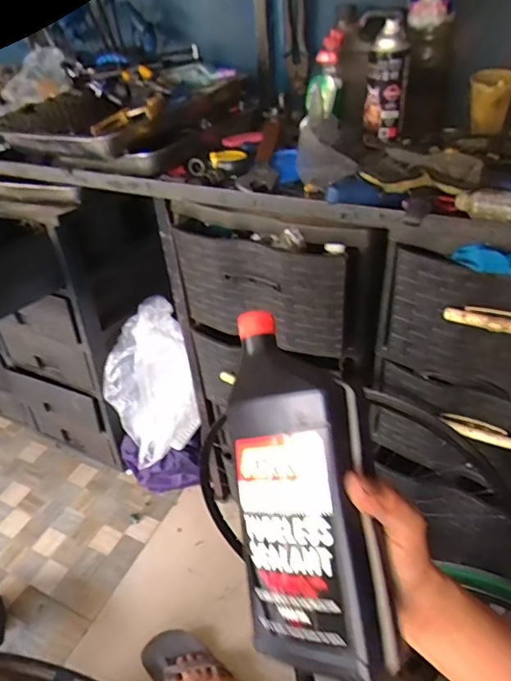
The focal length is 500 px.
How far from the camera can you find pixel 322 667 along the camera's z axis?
323 millimetres

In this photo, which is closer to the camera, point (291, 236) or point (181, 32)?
point (291, 236)

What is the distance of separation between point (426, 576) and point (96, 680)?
899 millimetres

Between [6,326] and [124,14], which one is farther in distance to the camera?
[6,326]

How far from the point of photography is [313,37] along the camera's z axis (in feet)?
3.077

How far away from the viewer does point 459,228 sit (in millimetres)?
591

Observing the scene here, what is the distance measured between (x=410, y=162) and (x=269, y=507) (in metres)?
0.497

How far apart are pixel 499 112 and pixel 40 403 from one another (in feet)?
4.204

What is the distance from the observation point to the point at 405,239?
2.123 ft

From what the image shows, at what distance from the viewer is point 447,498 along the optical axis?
84.9 cm

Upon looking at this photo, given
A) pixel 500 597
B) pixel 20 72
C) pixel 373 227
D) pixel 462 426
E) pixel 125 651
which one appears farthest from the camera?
pixel 20 72

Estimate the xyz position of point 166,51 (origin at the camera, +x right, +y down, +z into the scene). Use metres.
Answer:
(-0.194, -0.633, 1.085)

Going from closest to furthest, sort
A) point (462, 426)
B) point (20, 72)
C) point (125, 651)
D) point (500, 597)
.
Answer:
1. point (500, 597)
2. point (462, 426)
3. point (125, 651)
4. point (20, 72)

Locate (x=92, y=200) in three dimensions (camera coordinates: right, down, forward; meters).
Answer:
(-0.366, -0.316, 1.117)

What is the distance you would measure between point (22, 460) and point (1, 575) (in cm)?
35.1

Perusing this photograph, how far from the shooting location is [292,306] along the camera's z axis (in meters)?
0.764

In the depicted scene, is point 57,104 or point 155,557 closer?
point 57,104

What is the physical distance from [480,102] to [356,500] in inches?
29.82

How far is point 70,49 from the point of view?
118.0 centimetres

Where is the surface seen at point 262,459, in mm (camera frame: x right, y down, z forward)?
(5, 87, 362)

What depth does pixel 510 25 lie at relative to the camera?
0.841m

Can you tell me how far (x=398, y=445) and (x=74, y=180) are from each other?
2.383 feet

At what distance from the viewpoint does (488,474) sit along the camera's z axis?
760 millimetres
